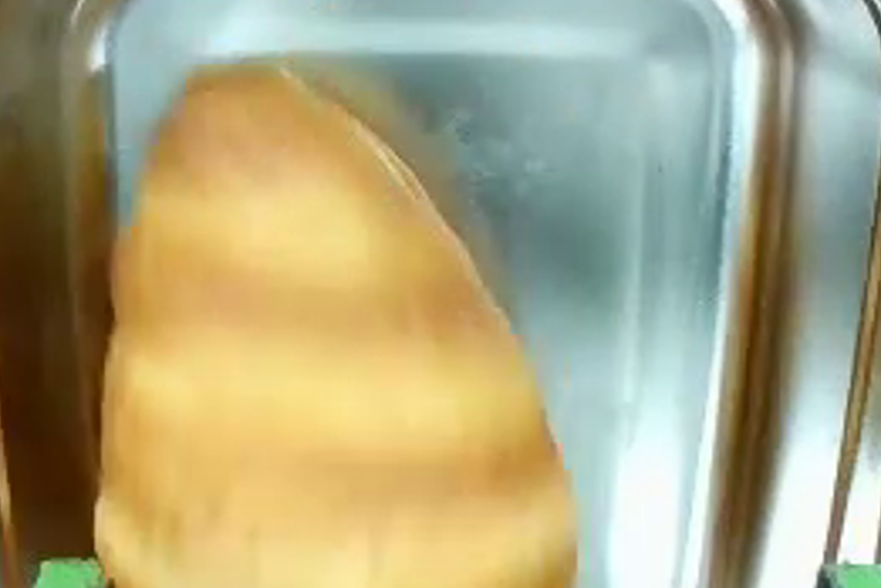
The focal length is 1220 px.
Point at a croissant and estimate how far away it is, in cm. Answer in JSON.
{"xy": [339, 481], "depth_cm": 13.9}
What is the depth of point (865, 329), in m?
0.156
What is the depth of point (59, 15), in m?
0.168
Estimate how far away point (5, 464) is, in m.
0.155
